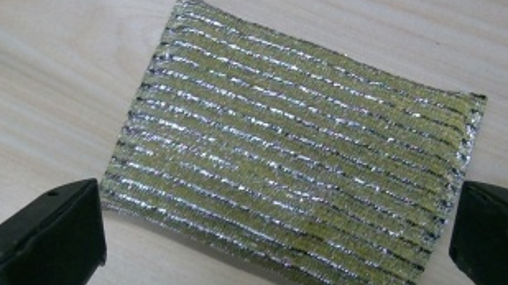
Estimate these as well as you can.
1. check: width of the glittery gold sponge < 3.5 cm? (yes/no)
No.
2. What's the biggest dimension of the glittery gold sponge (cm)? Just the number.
12.2
